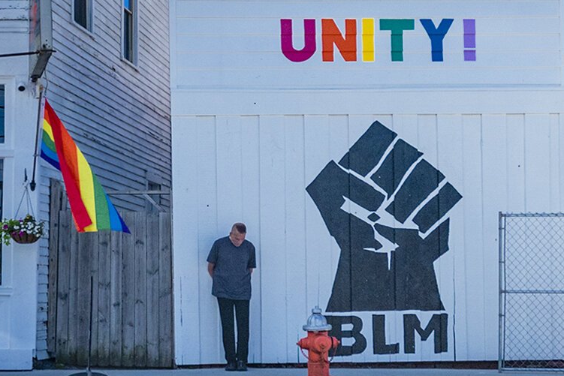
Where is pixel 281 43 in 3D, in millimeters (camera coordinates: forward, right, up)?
(13641, -9, 1761)

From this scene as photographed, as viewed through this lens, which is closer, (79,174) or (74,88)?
(79,174)

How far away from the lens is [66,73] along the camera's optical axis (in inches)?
569

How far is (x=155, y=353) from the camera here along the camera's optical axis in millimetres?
13512

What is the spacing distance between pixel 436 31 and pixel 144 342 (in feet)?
17.0

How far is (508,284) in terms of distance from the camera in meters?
13.4

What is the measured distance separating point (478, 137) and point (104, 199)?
4678mm

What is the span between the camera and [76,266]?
1360 cm

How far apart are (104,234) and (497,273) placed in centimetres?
477

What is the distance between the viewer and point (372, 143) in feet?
44.6

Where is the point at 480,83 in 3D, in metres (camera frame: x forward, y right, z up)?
(13.63, 2.42, 1.27)

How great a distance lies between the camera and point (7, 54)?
41.9ft

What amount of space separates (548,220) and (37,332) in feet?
20.4

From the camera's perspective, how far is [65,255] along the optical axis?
13614 millimetres

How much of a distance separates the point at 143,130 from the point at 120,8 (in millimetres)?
2163

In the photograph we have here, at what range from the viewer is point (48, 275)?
13560mm

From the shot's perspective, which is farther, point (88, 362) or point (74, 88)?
point (74, 88)

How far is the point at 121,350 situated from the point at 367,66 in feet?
14.9

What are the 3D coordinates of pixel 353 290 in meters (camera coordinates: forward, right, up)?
(13.47, 0.86, -1.23)

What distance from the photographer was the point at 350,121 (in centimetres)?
1358
